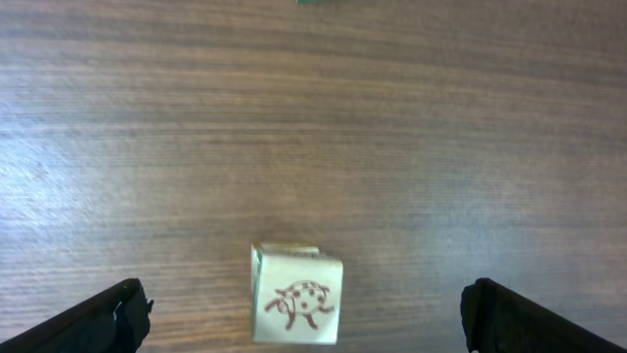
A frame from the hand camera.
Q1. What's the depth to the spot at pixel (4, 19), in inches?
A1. 6 inches.

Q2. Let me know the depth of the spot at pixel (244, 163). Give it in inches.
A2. 7 inches.

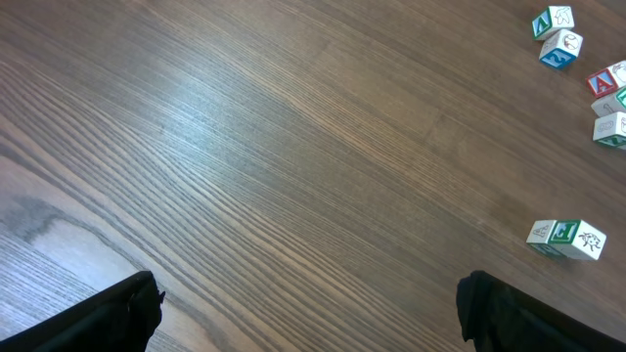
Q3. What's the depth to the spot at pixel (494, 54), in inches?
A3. 16 inches.

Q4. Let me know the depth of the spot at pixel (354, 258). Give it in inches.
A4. 14 inches.

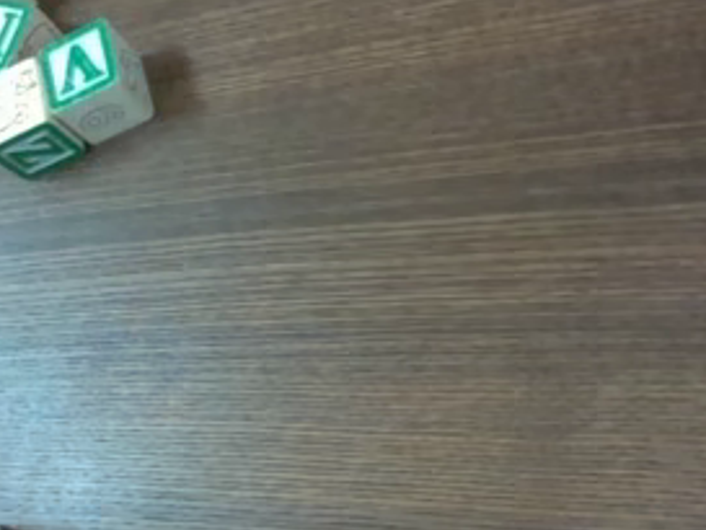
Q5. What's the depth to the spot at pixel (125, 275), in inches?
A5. 12 inches.

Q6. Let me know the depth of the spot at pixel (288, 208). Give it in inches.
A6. 12 inches.

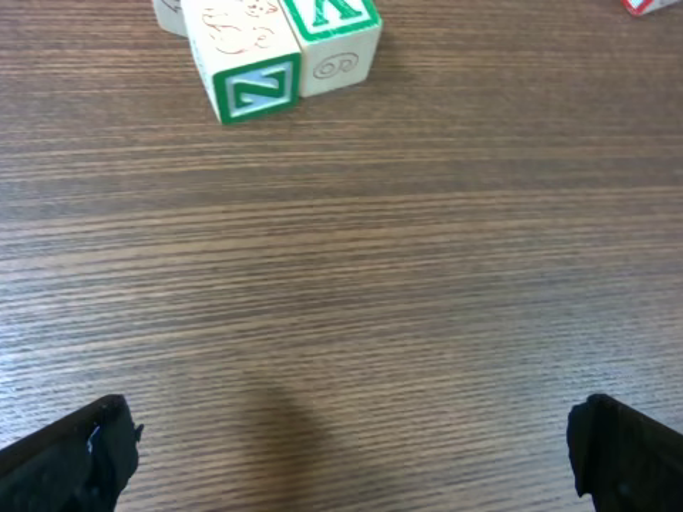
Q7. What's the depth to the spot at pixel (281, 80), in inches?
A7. 6 inches.

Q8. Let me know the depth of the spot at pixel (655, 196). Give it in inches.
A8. 7 inches.

